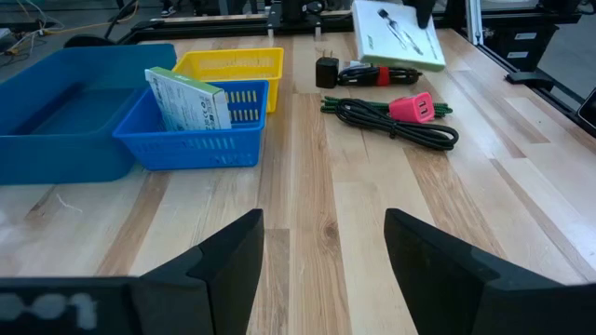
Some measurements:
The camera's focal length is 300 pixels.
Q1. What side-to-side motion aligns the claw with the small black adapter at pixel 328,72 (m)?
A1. 0.032 m to the right

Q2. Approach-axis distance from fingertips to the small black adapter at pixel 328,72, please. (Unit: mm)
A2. 396 mm

